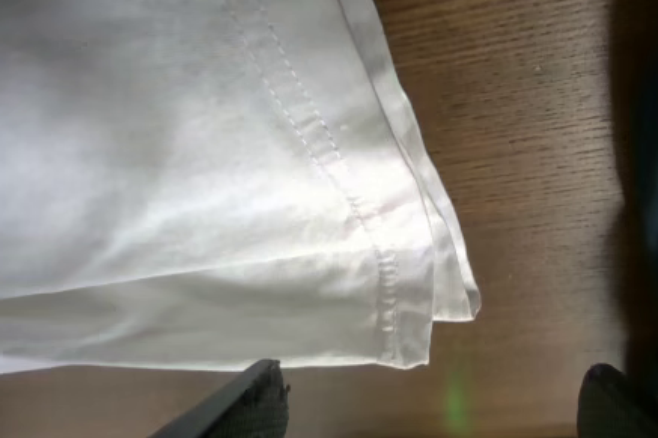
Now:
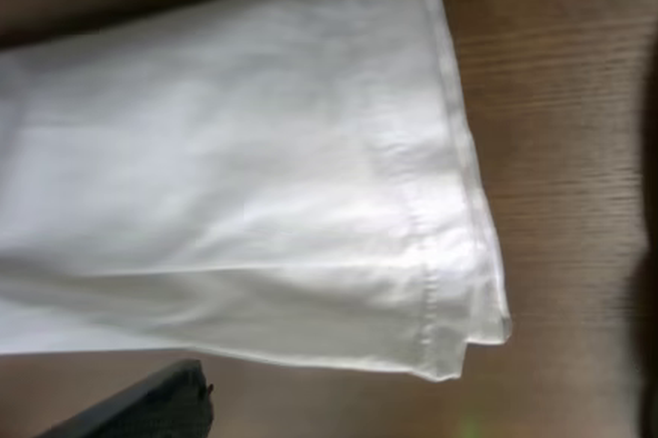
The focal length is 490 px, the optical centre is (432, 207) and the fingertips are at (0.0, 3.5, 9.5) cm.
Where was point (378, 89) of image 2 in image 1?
[279, 52]
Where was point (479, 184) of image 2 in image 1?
[424, 151]
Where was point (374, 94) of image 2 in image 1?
[274, 58]
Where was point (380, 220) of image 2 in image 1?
[314, 205]
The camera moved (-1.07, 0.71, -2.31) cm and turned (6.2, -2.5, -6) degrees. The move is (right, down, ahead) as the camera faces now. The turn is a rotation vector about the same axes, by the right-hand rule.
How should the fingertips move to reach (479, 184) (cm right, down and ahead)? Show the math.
Same point in image 1: (424, 151)
Lens distortion: small
Without the rotation = (424, 151) rotated by (-6.2, 2.5, 6) degrees = (448, 205)
Parallax in x = 448 - 479 = -31 px
Pixels from centre = 448 - 432 = 16 px
Depth = (focal length · move right - pixels from centre · move ahead) / parallax = (490 · (-1.07) - 16 · (-2.31)) / (-31) = (-524.3 - (-36.96)) / (-31) = -487.34 / (-31) = 15.7 cm
Right of the camera = (x - centre x) · depth / focal length = (479 - 432) · 15.7 / 490 = 1.5 cm
Down from the camera = (y - centre y) · depth / focal length = (184 - 207) · 15.7 / 490 = -0.7 cm
From the fingertips = (right, down, depth) - fingertips = (1.5, -0.7, 15.7) - (0.0, 3.5, 9.5) = (1.5, -4.2, 6.2) cm
Between the fingers? no
